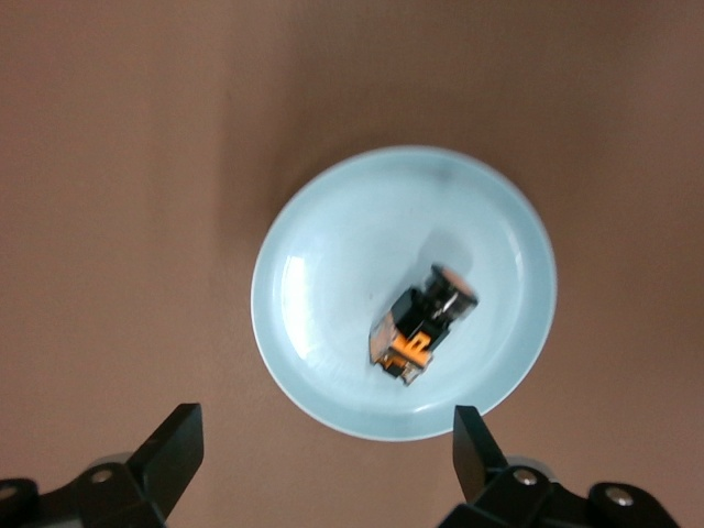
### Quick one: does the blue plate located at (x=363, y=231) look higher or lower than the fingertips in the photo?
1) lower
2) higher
2)

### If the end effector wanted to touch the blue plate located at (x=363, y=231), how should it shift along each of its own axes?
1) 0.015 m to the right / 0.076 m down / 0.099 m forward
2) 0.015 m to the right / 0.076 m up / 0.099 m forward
2)

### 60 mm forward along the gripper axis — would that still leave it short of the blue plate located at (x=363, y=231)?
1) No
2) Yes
2)

